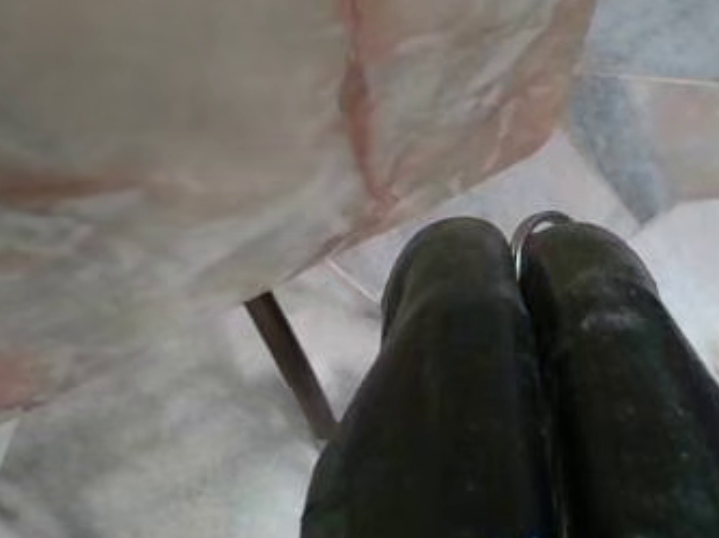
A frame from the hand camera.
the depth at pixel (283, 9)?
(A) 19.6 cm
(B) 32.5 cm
B
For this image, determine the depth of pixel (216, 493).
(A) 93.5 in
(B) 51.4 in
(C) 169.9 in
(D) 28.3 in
D
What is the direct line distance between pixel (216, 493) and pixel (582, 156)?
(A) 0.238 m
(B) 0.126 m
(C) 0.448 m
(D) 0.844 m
C
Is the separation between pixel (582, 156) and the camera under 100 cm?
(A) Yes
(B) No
A
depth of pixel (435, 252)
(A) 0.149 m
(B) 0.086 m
B
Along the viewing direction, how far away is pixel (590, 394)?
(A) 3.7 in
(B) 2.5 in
B
